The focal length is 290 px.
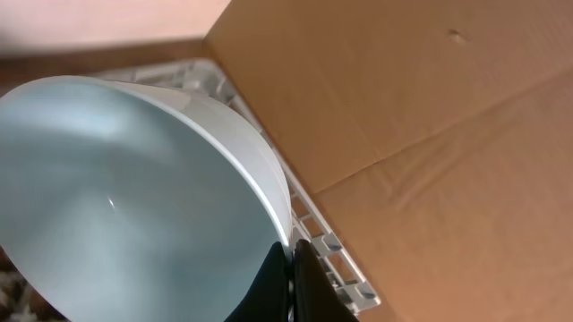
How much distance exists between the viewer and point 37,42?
0.356m

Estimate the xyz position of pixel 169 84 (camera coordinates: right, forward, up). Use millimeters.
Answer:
(-160, 407, 106)

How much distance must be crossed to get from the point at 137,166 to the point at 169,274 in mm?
58

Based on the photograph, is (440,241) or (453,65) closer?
(453,65)

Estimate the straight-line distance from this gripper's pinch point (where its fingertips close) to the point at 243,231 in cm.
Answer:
5.2

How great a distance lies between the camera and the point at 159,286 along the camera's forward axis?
146 mm

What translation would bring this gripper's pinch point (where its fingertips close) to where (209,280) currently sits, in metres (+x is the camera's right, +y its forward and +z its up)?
(-0.038, 0.054, -0.027)

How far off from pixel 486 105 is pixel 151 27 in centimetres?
53.2

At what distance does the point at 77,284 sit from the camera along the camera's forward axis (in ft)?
0.434

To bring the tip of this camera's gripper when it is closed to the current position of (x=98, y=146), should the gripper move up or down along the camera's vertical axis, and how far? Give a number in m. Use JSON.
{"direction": "up", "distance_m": 0.041}

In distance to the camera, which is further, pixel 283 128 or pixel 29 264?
pixel 283 128

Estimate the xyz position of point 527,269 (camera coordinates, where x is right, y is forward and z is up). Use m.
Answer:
(0.409, 0.482, -0.185)

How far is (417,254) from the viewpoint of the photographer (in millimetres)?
569

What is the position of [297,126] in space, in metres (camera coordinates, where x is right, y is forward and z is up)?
(0.028, 0.585, 0.066)

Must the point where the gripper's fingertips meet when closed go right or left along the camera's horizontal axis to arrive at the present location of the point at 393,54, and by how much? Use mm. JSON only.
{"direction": "right", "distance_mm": 172}

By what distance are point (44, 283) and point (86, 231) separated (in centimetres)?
2.5

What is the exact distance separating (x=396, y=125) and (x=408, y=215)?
177 millimetres

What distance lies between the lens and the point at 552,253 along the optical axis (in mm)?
455

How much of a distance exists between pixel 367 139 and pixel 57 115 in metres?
0.481

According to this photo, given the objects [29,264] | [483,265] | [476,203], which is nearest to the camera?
[29,264]

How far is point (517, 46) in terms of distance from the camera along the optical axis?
37.8cm

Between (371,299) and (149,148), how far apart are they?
0.445 metres

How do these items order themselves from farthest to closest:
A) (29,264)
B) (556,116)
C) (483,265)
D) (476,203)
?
(483,265) → (476,203) → (556,116) → (29,264)

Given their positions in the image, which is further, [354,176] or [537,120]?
[354,176]

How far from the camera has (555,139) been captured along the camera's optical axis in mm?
398

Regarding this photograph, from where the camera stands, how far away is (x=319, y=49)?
50.5 centimetres

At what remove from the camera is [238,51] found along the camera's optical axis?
0.585m
